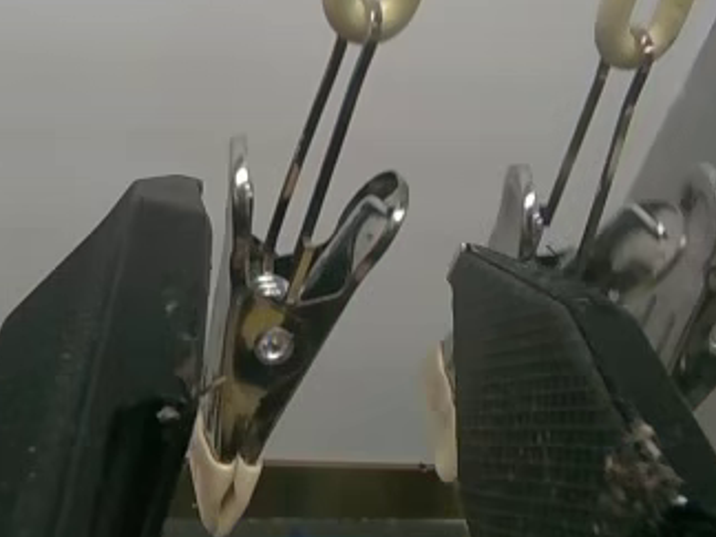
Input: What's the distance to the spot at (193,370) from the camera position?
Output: 0.068 m
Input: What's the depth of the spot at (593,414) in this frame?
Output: 0.074 m
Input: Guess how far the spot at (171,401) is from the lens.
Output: 0.065 m
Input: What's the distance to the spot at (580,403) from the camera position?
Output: 0.076 m
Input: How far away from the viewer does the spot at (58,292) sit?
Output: 0.074 m
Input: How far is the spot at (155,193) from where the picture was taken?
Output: 0.085 m
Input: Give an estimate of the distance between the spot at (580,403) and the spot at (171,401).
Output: 0.034 m
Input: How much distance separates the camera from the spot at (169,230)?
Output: 0.080 m
